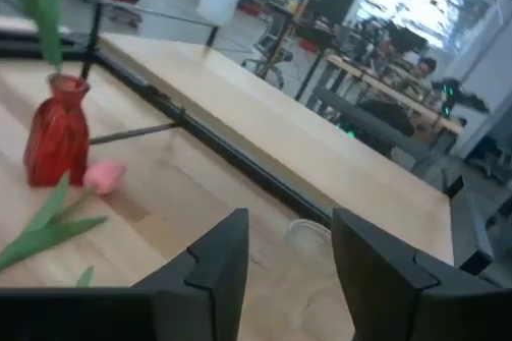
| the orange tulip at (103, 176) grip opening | 34 millimetres |
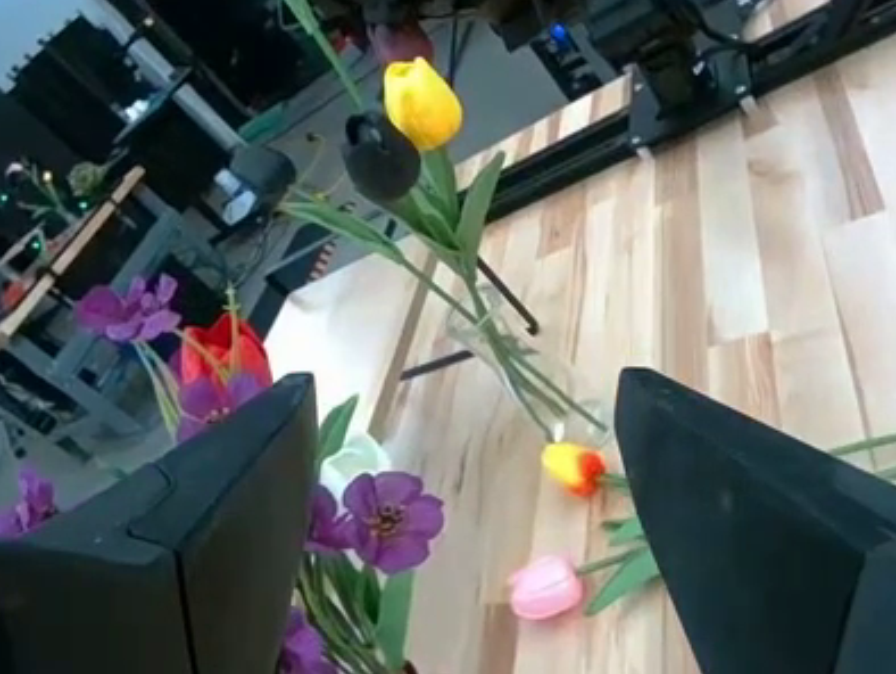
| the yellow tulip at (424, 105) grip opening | 32 millimetres |
